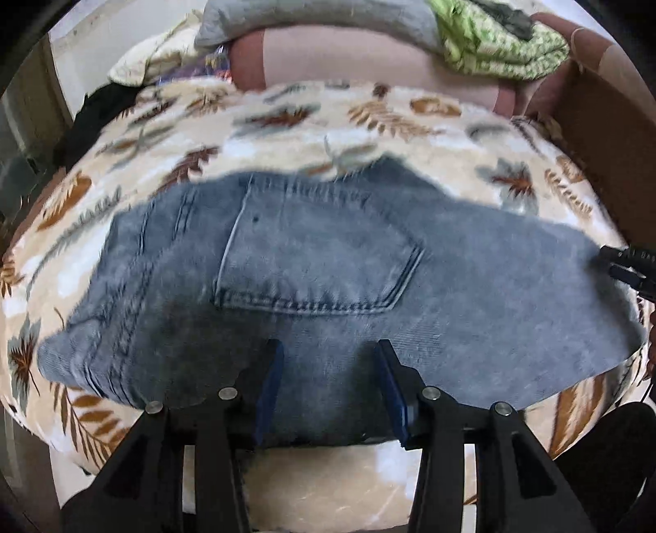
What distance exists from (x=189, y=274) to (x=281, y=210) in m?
0.07

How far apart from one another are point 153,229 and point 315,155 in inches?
7.97

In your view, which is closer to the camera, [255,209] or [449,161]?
[255,209]

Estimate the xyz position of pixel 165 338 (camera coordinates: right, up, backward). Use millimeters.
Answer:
(-93, -33, -121)

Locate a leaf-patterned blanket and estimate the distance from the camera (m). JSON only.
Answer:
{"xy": [369, 119], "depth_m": 0.339}

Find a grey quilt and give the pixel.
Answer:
(312, 19)

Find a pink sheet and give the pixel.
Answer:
(348, 58)

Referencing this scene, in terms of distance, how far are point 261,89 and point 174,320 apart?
1.898 feet

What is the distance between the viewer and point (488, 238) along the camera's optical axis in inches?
6.64

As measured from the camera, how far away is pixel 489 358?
13.1 cm

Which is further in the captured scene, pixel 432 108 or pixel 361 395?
pixel 432 108

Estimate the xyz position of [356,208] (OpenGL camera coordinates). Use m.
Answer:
(0.021, 0.052, -0.173)

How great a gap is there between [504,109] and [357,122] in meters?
0.55

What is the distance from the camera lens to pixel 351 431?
11.0 cm

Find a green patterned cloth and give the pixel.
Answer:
(500, 46)

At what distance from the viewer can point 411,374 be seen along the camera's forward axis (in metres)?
0.09

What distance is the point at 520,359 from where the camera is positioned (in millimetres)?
130

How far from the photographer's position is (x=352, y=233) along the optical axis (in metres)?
0.16

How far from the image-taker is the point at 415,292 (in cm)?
14.6

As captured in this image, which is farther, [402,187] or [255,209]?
[402,187]

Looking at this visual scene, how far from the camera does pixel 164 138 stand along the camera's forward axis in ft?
1.02
